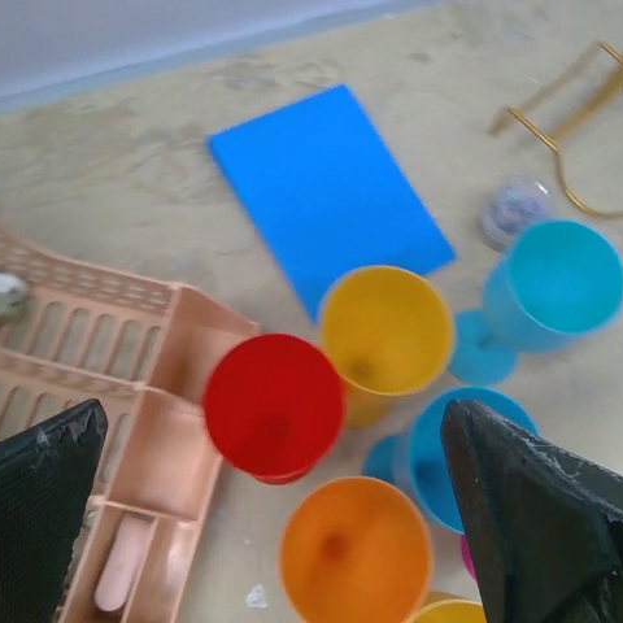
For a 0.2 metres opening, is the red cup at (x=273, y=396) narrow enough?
Yes.

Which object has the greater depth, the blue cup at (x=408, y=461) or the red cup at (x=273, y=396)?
The red cup.

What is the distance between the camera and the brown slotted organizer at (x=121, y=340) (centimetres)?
49.5 centimetres.

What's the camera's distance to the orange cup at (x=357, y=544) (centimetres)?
36.5 centimetres.

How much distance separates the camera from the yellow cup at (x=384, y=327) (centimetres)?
40.8 centimetres.

